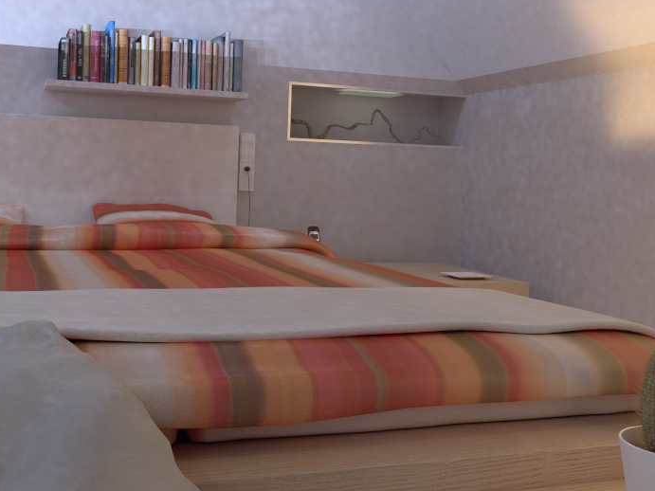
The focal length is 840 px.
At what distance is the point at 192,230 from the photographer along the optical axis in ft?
9.89

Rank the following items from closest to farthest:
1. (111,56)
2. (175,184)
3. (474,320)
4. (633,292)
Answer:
(474,320), (633,292), (111,56), (175,184)

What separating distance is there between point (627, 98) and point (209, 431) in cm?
278

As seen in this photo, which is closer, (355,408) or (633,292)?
(355,408)

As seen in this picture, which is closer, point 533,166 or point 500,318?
point 500,318

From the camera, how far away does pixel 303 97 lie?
458 centimetres

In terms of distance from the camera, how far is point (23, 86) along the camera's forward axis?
3760 millimetres

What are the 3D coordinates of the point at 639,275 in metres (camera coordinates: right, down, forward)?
(1.24, 0.12, 3.40)

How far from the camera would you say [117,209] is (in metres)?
3.76

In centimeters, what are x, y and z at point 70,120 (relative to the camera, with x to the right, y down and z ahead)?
(-117, -57, 375)

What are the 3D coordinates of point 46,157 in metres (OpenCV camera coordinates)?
(-1.26, -0.39, 3.73)

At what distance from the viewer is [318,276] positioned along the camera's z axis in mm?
2191

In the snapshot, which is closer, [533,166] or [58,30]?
[58,30]

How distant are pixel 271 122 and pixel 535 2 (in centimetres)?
140

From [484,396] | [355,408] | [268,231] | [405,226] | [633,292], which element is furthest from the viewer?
[405,226]

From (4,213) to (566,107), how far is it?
8.34 feet

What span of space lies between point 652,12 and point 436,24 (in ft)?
4.49

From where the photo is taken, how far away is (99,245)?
112 inches

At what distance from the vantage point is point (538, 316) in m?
1.59

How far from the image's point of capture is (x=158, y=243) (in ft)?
9.59

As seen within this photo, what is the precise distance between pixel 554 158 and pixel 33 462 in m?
3.38

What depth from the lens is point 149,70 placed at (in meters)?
3.77

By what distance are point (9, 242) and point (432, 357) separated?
1864 mm
